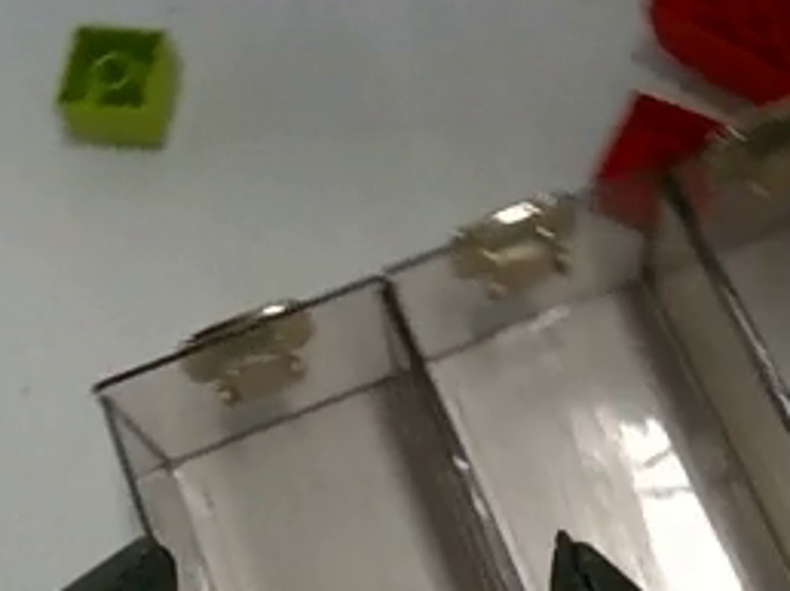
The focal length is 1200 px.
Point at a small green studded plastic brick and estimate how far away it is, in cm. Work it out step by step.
Location: (120, 75)
Edge pixels: (63, 79), (176, 93)
Size in pixels = sqrt((176 - 63)^2 + (93 - 79)^2) = 114 px
True size ≈ 3.6 cm
Distance from the camera = focal length * true size / size in pixels = 1200 * 3.6 / 114 = 37.9 cm
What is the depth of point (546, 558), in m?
0.351
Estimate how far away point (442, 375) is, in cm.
36.6
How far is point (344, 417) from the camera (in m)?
0.361
